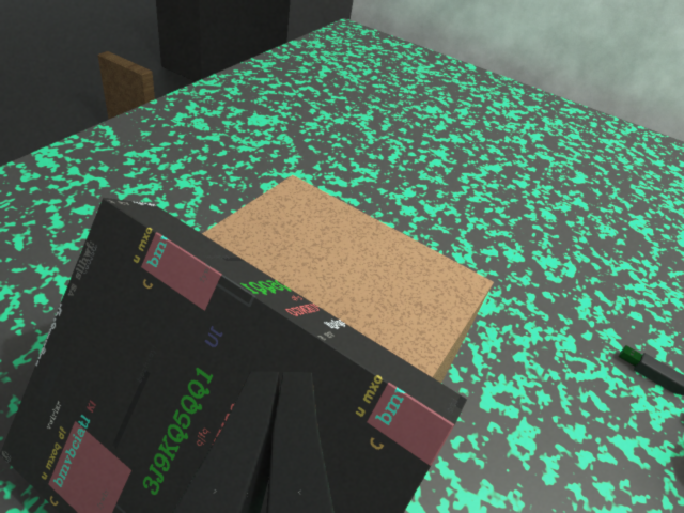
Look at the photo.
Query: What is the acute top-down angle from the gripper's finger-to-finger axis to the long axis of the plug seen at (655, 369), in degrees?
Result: 38°.
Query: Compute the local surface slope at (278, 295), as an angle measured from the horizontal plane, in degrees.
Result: 35°.
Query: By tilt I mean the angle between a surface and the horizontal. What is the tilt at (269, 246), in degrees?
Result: 0°.
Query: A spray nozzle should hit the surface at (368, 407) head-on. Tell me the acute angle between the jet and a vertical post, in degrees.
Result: 55°.
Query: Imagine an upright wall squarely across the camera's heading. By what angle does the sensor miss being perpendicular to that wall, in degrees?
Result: 48°.
